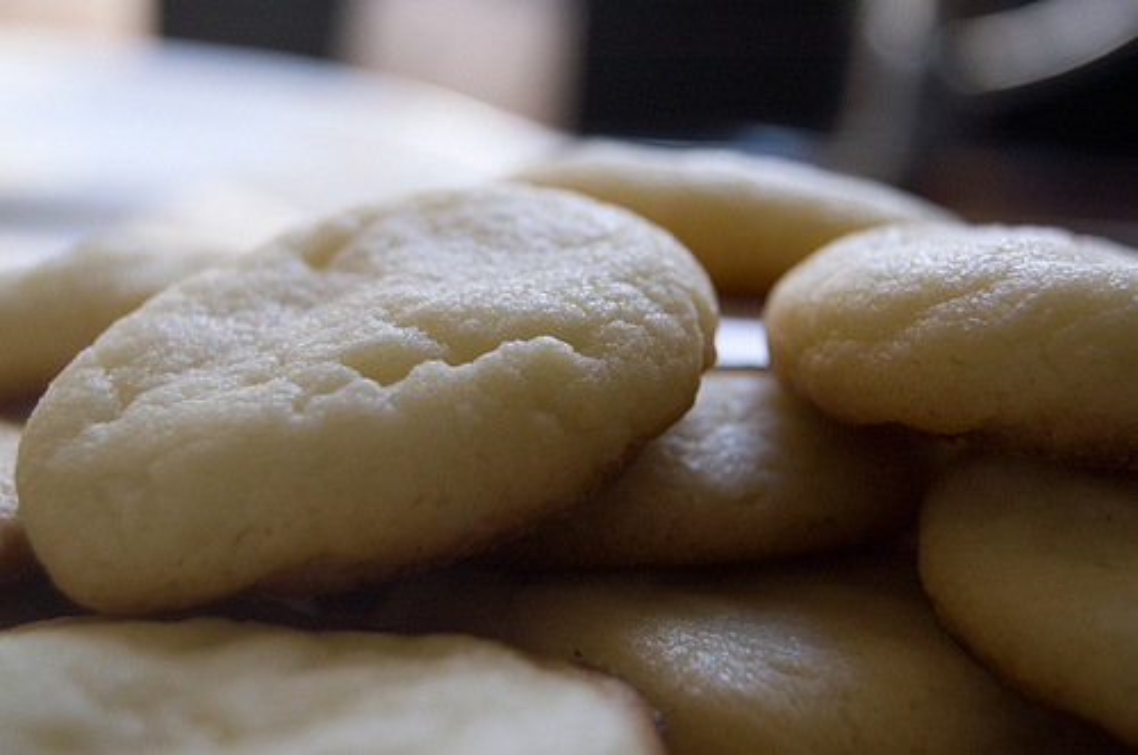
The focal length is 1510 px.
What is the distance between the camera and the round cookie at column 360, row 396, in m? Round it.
Approx. 0.13 m
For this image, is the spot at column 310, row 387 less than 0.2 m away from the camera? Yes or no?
Yes
